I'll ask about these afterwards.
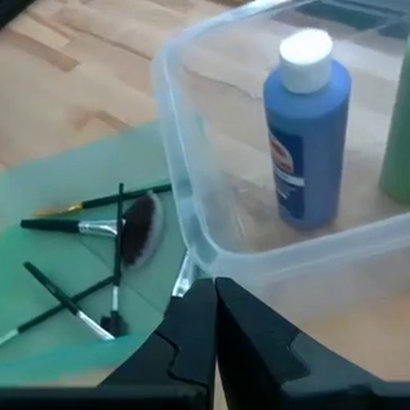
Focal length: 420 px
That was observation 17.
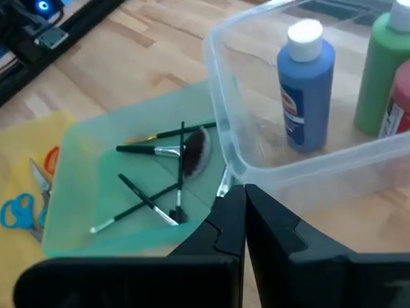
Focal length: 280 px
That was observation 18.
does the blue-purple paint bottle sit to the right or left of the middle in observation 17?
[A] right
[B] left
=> A
